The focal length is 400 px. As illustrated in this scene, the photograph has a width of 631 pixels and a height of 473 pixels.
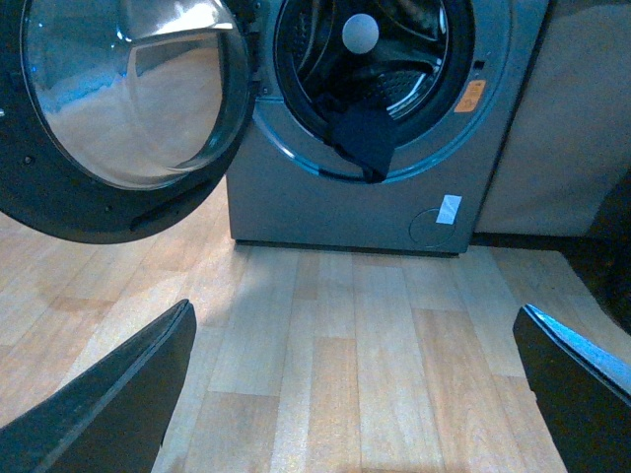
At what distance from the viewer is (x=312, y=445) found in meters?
0.636

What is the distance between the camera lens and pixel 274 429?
0.655 metres

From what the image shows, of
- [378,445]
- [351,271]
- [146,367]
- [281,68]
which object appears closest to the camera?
[146,367]

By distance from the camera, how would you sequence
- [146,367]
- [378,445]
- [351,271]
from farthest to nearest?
1. [351,271]
2. [378,445]
3. [146,367]

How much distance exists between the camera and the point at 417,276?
1018mm

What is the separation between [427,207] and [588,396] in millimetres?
972

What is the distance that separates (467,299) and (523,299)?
0.150 m

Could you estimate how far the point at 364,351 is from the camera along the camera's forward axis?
2.665 ft

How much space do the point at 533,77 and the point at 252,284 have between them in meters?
0.788

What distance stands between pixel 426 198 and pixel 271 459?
68.9 centimetres

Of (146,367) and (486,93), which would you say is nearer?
(146,367)

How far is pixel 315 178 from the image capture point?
3.198 feet

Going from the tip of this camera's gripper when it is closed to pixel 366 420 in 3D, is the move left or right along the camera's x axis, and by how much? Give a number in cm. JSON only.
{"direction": "right", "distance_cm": 7.9}

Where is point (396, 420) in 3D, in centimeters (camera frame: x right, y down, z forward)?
(14.3, 31.2, 68.5)

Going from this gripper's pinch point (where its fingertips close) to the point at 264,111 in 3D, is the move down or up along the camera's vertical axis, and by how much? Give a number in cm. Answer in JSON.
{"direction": "up", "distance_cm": 30.9}

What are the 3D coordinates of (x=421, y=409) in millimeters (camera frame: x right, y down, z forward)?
(192, 302, 706)

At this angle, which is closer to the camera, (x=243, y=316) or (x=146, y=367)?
(x=146, y=367)

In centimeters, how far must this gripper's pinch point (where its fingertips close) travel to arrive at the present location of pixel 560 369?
4.7

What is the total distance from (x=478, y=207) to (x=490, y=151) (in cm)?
15.6

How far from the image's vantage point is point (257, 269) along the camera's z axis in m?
1.003

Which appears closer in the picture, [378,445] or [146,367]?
[146,367]

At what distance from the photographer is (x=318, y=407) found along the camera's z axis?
69.7cm

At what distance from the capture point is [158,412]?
0.276ft

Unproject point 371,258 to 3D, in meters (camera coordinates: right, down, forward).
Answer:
(0.153, 0.045, 1.070)

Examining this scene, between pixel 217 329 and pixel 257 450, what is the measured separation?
0.934 feet

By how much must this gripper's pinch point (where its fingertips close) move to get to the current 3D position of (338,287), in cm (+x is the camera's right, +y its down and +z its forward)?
(4.8, 9.2, 86.2)

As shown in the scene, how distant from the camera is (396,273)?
3.361 feet
